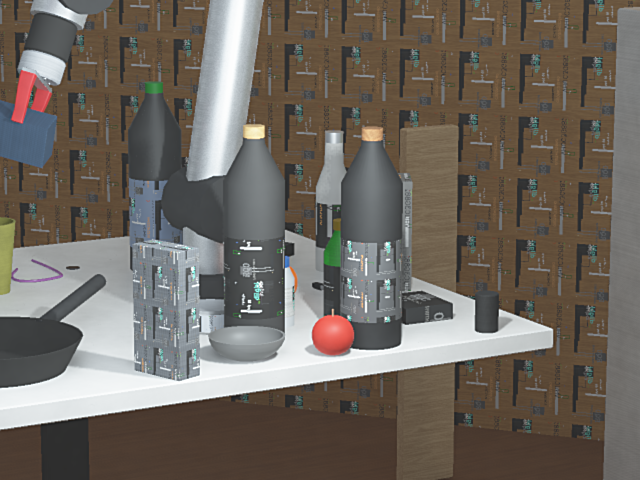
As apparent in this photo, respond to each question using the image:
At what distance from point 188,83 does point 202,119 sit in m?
2.510

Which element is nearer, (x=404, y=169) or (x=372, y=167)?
(x=372, y=167)

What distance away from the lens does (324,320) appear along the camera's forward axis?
9.465ft

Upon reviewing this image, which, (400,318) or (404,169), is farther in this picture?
(404,169)

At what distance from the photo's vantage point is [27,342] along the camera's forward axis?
2.912 meters

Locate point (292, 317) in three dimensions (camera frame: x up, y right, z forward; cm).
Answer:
(-11.5, -4.1, 306.1)

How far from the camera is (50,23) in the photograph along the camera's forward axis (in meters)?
3.040

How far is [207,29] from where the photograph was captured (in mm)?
3223

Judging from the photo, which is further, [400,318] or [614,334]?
[614,334]

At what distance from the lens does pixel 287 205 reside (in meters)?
5.676

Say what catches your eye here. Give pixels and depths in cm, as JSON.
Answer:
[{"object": "bottle", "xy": [254, 236], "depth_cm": 291.3}]

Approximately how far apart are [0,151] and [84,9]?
243 mm

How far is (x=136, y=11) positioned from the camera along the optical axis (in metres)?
5.721

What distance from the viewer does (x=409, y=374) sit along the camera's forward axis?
5063 millimetres

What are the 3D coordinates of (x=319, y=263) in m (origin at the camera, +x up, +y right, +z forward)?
(-0.039, -0.001, 3.424)

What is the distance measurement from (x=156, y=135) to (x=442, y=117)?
220.0cm

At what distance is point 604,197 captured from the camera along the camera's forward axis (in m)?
5.364

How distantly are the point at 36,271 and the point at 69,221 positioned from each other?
251.1cm
